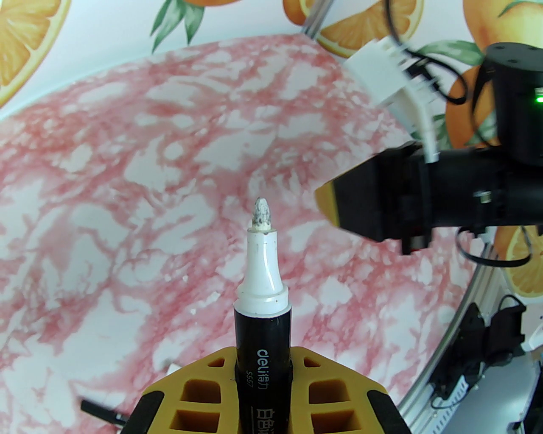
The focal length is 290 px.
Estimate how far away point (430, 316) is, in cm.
37.7
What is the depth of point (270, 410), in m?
0.06
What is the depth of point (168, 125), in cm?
37.5
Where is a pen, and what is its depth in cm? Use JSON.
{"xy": [263, 308], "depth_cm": 6.5}
